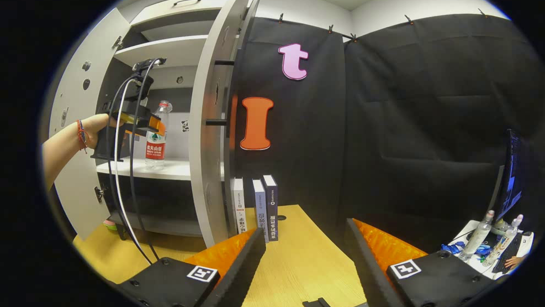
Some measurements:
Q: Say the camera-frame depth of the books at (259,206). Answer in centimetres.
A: 57.8 centimetres
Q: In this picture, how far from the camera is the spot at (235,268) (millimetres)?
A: 81 millimetres
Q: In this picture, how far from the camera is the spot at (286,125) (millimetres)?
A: 916 millimetres
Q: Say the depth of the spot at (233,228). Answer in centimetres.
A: 47.4 centimetres
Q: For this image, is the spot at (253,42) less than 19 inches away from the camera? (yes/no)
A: no
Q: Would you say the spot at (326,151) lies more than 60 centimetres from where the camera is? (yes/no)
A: yes
